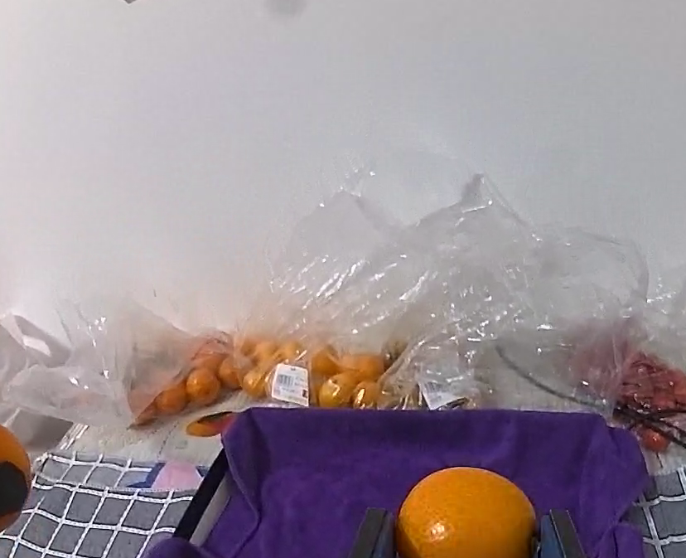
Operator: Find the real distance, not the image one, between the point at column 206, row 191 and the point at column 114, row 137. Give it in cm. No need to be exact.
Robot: About 15cm
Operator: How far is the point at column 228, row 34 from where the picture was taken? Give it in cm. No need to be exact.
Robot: About 50cm
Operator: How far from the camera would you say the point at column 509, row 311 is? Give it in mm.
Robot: About 404mm
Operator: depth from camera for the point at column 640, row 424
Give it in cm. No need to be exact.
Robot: About 37cm
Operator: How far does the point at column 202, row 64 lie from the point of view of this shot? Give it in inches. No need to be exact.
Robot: About 21in
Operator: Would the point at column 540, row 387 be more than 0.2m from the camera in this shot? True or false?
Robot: True
